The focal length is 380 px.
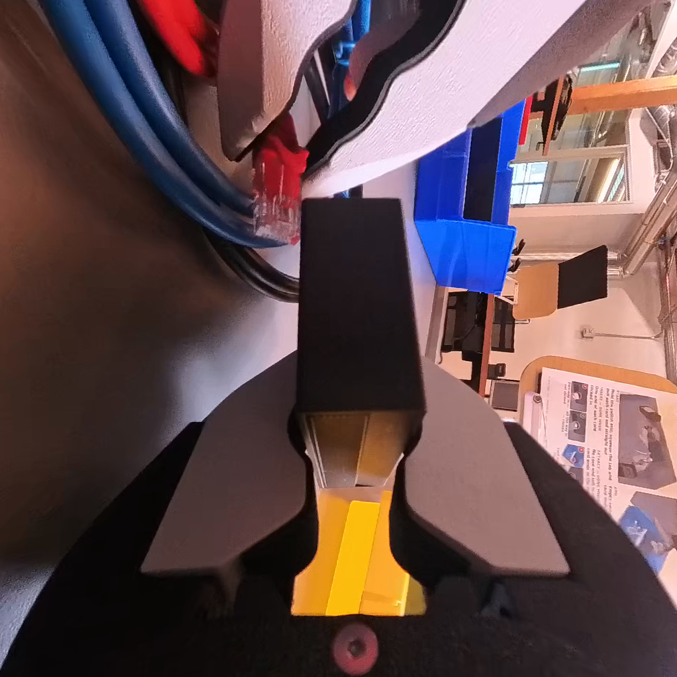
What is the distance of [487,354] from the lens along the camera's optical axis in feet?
6.10

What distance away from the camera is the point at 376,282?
80mm

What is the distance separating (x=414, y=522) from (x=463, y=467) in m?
0.02

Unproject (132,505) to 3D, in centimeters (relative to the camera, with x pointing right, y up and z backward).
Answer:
(-3.9, -3.2, -7.2)

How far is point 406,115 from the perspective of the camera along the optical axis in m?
0.11

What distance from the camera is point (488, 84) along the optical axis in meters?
0.10

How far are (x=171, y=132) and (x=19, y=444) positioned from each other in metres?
0.07

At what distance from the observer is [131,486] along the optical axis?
0.08 metres

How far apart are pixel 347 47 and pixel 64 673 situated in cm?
20.7

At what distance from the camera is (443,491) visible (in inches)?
2.84

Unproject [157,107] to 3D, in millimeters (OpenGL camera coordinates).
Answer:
(-33, 42, -79)

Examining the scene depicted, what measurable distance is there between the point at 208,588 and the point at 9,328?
0.06 metres

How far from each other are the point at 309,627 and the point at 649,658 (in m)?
0.05

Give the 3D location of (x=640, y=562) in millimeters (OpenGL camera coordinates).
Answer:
(50, -37, -57)

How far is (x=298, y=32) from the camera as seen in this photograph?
9.1cm

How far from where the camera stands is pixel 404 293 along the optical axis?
78 millimetres

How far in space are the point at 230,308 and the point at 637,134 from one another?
263.64 inches

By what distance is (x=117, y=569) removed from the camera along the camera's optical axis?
0.198ft
